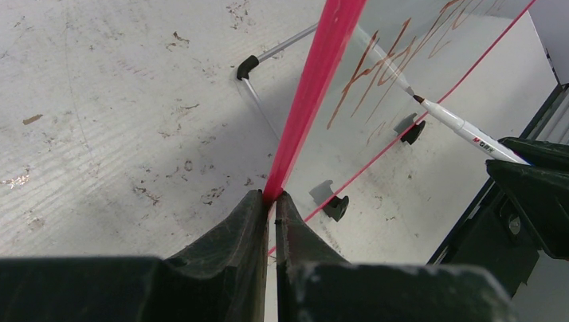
- pixel [33, 52] range from camera (centimeters): 24
- pixel [92, 108] camera distance (centimeters): 25
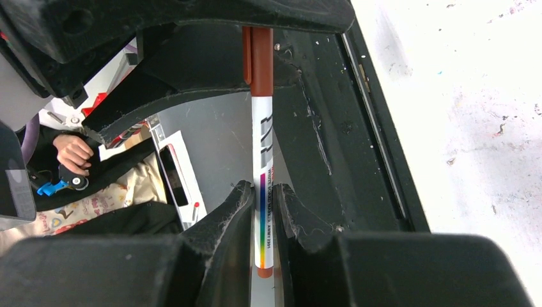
- pixel [293, 181] range from camera (centimeters): 39
- pixel [282, 225] camera distance (centimeters): 9
